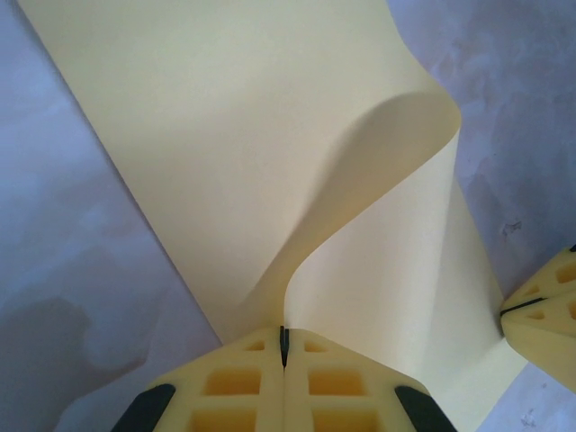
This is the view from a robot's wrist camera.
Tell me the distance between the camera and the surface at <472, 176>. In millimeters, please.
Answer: 131
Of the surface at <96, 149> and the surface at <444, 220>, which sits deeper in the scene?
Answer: surface at <444, 220>
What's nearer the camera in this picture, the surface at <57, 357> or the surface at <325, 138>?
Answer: surface at <57, 357>
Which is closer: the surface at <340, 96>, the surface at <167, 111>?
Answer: surface at <167, 111>
